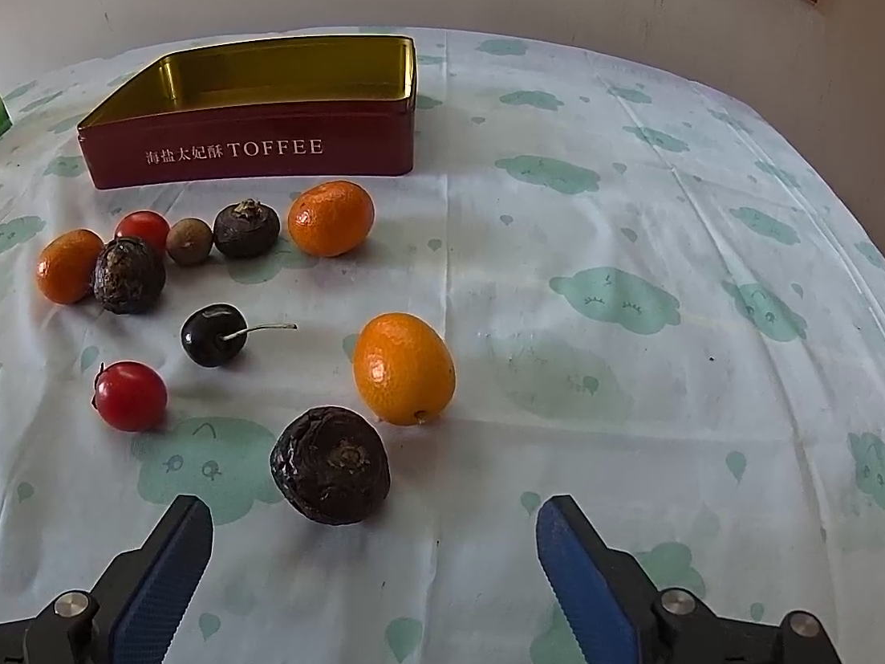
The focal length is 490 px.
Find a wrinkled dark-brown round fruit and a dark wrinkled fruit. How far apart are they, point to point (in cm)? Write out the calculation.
Wrinkled dark-brown round fruit: at (330, 468), depth ~ 14.8 cm
Dark wrinkled fruit: at (129, 275), depth ~ 20.8 cm
Difference in the image plane ~ 12.5 cm
Depth difference = 20.8 - 14.8 = 6.0 cm
Straight-line distance = sqrt(difference in the image plane**2 + depth difference**2) = sqrt(12.5**2 + 6.0**2) = 13.9 cm
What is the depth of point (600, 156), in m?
0.324
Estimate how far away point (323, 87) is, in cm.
39.3
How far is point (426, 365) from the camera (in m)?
0.165
